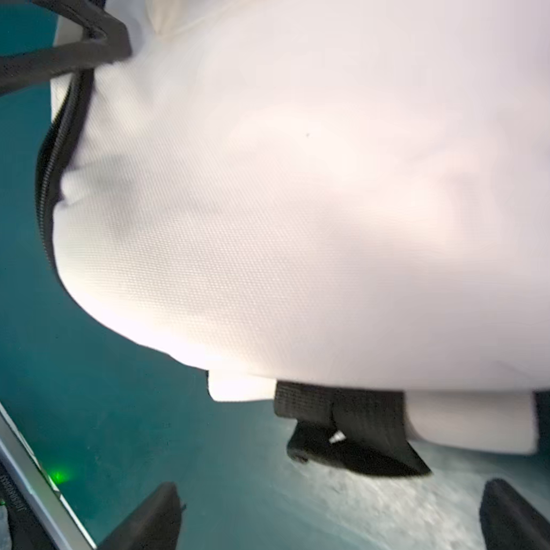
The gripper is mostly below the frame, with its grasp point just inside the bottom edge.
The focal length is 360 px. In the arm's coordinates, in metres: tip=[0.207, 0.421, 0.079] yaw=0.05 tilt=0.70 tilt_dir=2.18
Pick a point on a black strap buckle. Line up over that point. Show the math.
Black strap buckle: pixel (347, 432)
Going straight down, the gripper lands at: (386, 454)
Gap right in the picture ≈ -0.003 m
Gap up in the picture ≈ 0.015 m
Picture right, in the arm's axes = (cos(yaw), sin(yaw)) = (cos(0.05), sin(0.05)) = (0.999, 0.050)
Picture up, in the arm's axes = (-sin(yaw), cos(yaw)) = (-0.050, 0.999)
Move = gap right × picture right + gap up × picture up = -0.003 × (0.999, 0.050) + 0.015 × (-0.050, 0.999) = (-0.004, 0.015) m
Goal = tip + move = (0.207, 0.421) + (-0.004, 0.015) = (0.203, 0.436) m
Distance to move = √((-0.004)² + 0.015²) = 0.016 m
Lined up to begin with (within 0.02 m)? 0.016 < 0.02, so yes
